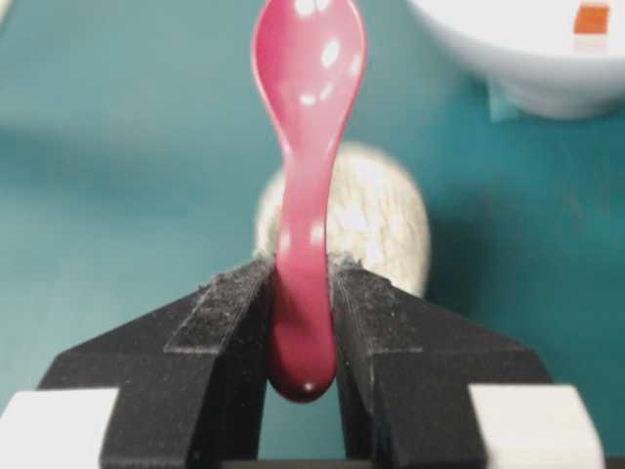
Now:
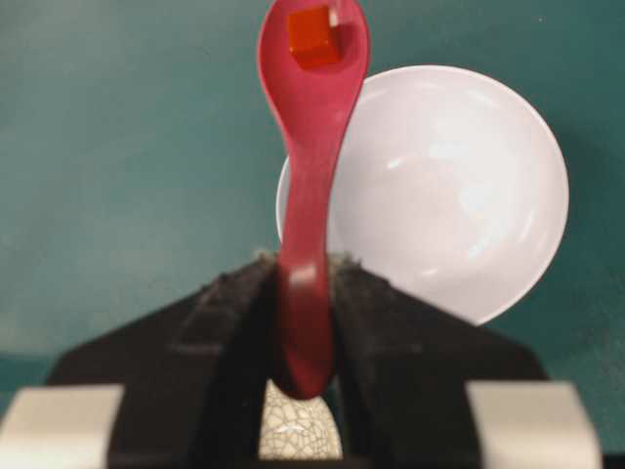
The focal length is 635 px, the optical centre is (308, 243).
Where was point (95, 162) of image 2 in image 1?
out of view
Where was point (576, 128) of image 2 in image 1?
out of view
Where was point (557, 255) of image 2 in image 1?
out of view
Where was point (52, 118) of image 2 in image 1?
out of view
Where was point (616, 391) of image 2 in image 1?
out of view
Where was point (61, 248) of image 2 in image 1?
[102, 33]
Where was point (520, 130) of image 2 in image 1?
out of view
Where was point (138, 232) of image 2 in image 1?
[199, 25]
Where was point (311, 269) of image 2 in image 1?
moved
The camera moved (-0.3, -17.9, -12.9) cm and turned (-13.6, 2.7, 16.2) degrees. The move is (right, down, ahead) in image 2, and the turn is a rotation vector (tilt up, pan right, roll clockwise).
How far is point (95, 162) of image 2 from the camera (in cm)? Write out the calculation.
Same point in image 1: out of view, so can't triangulate
Depth by eye ≈ 49.6 cm
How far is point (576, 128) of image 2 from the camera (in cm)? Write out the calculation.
Same point in image 1: out of view, so can't triangulate
Depth by eye ≈ 38.9 cm
